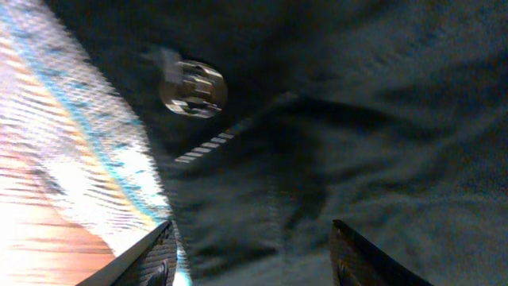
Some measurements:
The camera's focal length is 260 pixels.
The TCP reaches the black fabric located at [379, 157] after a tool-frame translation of 54mm to the right, 19mm up and 24mm forward.
